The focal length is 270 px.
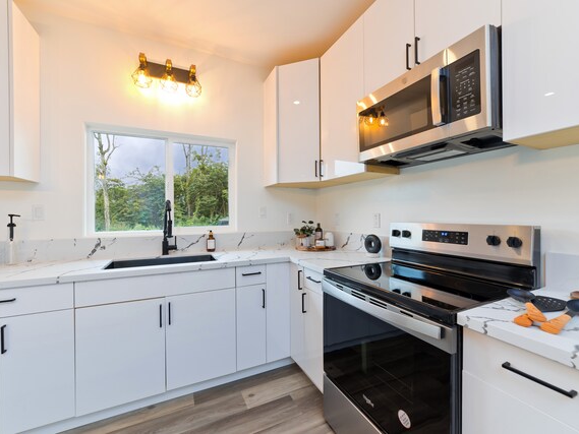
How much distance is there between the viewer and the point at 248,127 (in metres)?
2.53

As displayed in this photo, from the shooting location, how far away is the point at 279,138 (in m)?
2.30

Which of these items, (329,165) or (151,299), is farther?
(329,165)

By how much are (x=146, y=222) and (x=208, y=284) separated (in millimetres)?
910

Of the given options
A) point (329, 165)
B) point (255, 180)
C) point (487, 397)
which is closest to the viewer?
point (487, 397)

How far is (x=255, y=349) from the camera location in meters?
1.93

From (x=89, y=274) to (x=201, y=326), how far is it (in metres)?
0.73

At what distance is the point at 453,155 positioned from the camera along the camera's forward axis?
146cm

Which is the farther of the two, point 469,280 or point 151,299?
point 151,299

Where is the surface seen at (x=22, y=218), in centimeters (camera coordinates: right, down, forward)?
(-181, 1, 182)

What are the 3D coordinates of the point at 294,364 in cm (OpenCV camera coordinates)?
(4, 118, 212)

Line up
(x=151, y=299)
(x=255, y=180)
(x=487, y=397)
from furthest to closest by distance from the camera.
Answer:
(x=255, y=180) > (x=151, y=299) > (x=487, y=397)

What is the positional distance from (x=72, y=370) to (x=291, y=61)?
2.83 metres

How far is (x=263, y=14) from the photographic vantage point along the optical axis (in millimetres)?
1911

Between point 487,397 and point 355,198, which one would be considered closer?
point 487,397

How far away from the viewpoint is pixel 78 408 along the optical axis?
4.87ft

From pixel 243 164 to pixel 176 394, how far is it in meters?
1.87

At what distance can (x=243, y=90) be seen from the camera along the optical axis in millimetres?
2511

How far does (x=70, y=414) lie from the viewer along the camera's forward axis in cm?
147

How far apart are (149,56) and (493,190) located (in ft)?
8.50

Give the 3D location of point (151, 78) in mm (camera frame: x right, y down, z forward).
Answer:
(-1109, -1110, 2142)

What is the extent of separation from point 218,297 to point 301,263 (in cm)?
61

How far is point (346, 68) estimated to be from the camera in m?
1.82
